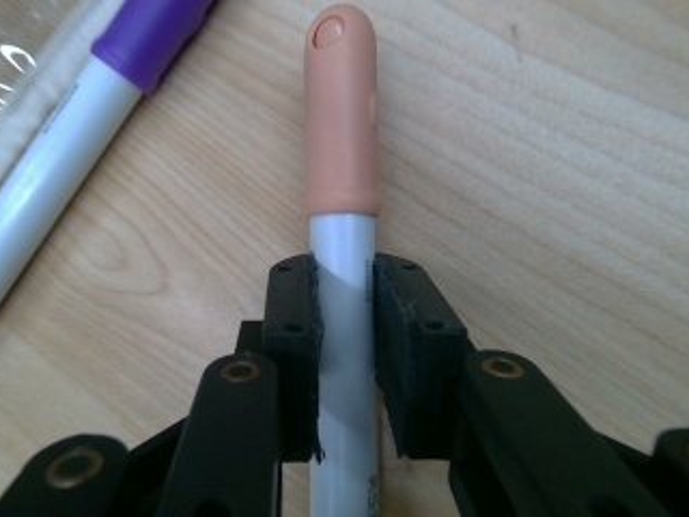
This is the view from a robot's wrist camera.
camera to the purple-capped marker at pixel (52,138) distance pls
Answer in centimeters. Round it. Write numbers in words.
twelve centimetres
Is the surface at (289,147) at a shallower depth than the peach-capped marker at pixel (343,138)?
no
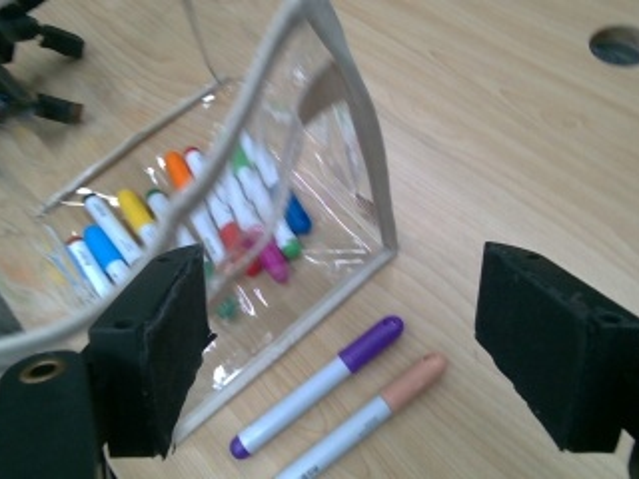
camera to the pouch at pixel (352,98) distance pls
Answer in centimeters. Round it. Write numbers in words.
eighteen centimetres
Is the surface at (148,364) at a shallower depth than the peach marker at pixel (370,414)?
yes
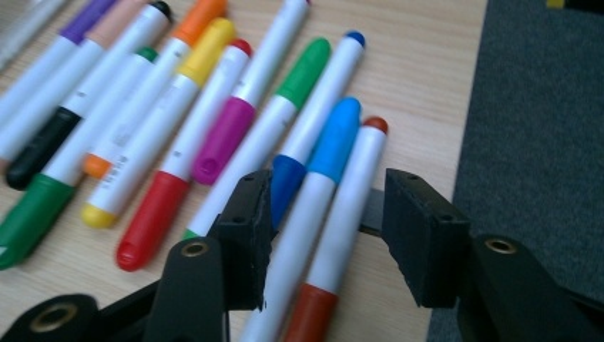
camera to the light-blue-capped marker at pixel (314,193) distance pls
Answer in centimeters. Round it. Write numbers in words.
fifteen centimetres
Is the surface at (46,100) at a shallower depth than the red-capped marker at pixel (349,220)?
no
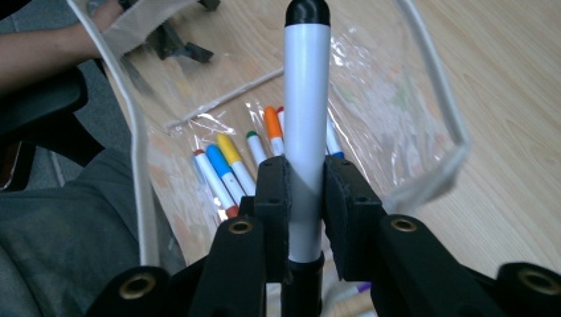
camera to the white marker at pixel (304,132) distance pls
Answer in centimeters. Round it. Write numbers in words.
ten centimetres
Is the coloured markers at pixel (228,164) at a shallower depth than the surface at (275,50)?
yes
